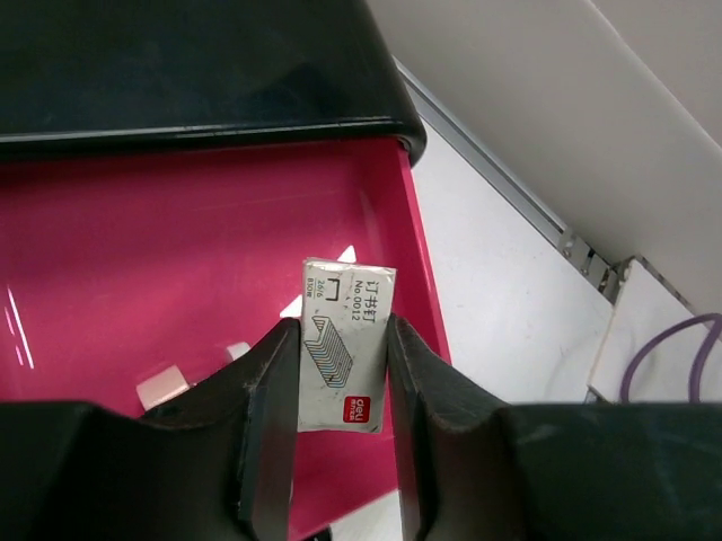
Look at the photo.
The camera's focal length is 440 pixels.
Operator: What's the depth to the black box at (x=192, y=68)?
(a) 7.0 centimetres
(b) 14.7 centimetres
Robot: (b)
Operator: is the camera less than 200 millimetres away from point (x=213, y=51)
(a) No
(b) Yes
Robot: (b)
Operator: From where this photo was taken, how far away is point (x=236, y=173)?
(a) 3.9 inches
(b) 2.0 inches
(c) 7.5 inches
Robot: (c)
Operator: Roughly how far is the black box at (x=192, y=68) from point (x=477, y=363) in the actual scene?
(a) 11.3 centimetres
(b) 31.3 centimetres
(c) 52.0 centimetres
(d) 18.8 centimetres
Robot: (b)
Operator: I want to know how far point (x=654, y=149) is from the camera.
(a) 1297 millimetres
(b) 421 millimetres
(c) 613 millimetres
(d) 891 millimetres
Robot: (b)
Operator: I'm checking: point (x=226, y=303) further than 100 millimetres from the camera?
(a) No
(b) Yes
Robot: (b)
